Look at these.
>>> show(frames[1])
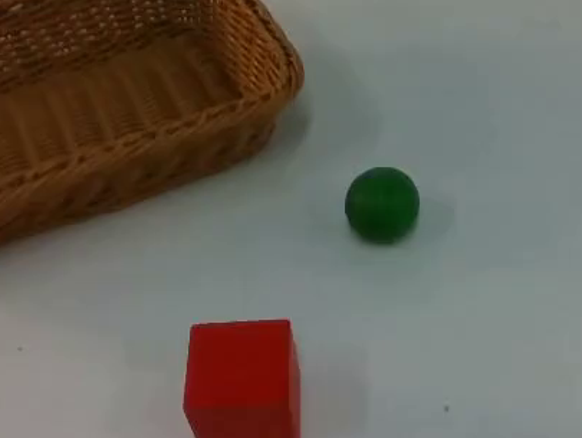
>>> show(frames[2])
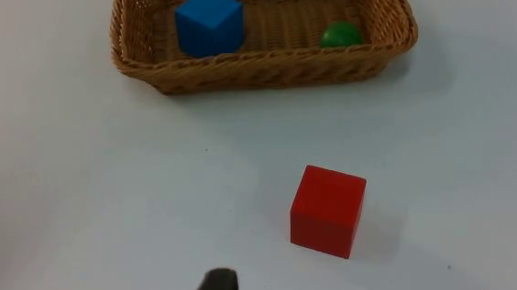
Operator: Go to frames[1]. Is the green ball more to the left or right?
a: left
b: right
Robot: b: right
